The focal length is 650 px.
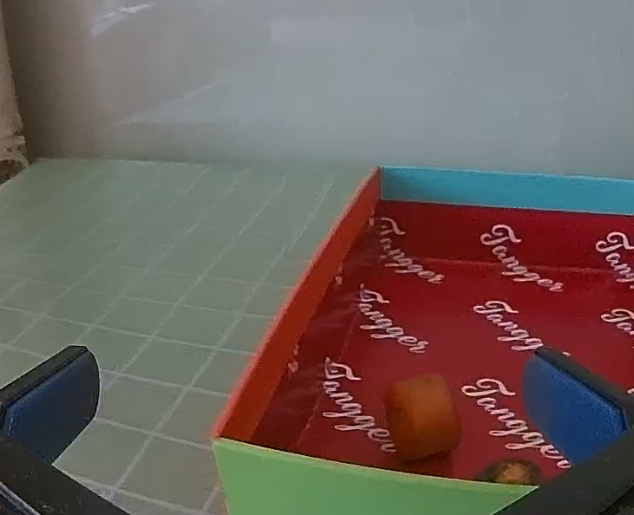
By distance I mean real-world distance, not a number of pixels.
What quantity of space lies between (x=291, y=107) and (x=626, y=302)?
362 mm

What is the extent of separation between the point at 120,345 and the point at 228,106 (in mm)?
338

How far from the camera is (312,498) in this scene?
0.569 feet

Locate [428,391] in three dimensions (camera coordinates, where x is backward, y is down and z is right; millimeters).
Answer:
(-236, 50, 41)

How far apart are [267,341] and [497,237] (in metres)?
0.202

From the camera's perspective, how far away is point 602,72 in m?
0.491

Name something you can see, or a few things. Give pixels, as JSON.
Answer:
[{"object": "dark fruit", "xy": [509, 472]}]

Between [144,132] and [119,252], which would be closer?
[119,252]

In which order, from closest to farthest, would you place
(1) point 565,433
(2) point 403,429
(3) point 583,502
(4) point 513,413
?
(3) point 583,502
(1) point 565,433
(2) point 403,429
(4) point 513,413

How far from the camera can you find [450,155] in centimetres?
56.3

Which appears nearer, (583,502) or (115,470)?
(583,502)

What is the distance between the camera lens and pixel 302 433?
10.26 inches

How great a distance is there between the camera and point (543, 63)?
50.4 cm

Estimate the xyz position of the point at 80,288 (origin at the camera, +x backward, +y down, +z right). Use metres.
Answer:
(-0.382, 0.021, -0.146)

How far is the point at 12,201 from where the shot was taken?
0.525 m

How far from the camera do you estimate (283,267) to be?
39.6cm

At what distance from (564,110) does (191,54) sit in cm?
34.9

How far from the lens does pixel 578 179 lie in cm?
35.0
